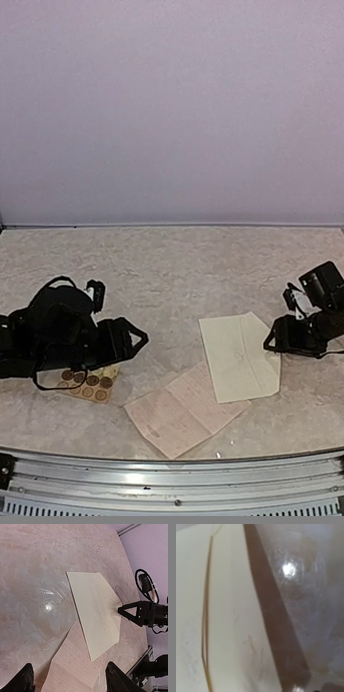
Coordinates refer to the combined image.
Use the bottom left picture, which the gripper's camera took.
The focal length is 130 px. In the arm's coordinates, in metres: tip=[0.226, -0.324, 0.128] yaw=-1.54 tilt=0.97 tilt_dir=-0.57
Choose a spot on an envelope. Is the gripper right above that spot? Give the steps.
Envelope: at (94, 613)
Spot straight below the gripper: (21, 655)
Offset right in the picture ≈ 0.181 m
Offset up in the picture ≈ 0.093 m
Picture right, in the arm's axes = (cos(yaw), sin(yaw)) = (cos(-1.54), sin(-1.54)) = (0.031, -1.000)
Picture up, in the arm's axes = (-sin(yaw), cos(yaw)) = (1.000, 0.031)
Move = offset right · picture right + offset up · picture up = 0.181 · (0.031, -1.000) + 0.093 · (1.000, 0.031) = (0.099, -0.178) m
Goal = tip + move = (0.226, -0.324) + (0.099, -0.178) = (0.325, -0.502) m
Distance to move = √(0.099² + (-0.178)²) = 0.204 m
Lined up (within 0.02 m)? 0.204 ≥ 0.02, so no
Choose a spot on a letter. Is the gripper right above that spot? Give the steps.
Letter: at (73, 670)
Spot straight below the gripper: (21, 655)
Offset right in the picture ≈ 0.109 m
Offset up in the picture ≈ -0.037 m
Picture right, in the arm's axes = (cos(yaw), sin(yaw)) = (cos(-1.54), sin(-1.54)) = (0.031, -1.000)
Picture up, in the arm's axes = (-sin(yaw), cos(yaw)) = (1.000, 0.031)
Move = offset right · picture right + offset up · picture up = 0.109 · (0.031, -1.000) + (-0.037) · (1.000, 0.031) = (-0.034, -0.110) m
Goal = tip + move = (0.226, -0.324) + (-0.034, -0.110) = (0.192, -0.434) m
Distance to move = √((-0.034)² + (-0.110)²) = 0.115 m
Lined up (within 0.02 m)? 0.115 ≥ 0.02, so no
